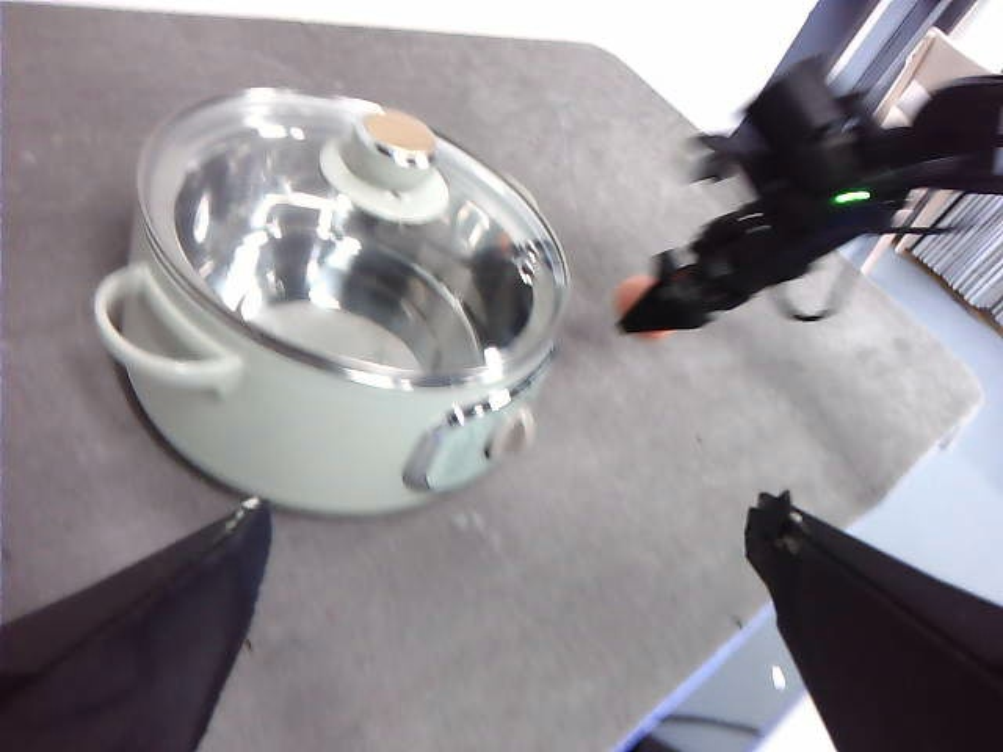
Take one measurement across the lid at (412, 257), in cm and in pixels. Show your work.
Actual span ≈ 24.0 cm
Endpoints: (139, 163), (560, 308)
Apparent span = √((560 - 139)² + (308 - 163)²) = 445 px
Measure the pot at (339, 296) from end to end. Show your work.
Actual span ≈ 22.0 cm
Endpoints: (131, 239), (542, 375)
Apparent span = √((542 - 131)² + (375 - 239)²) = 433 px
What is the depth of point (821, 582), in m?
0.108
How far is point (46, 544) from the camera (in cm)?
36.4
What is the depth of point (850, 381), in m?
0.758
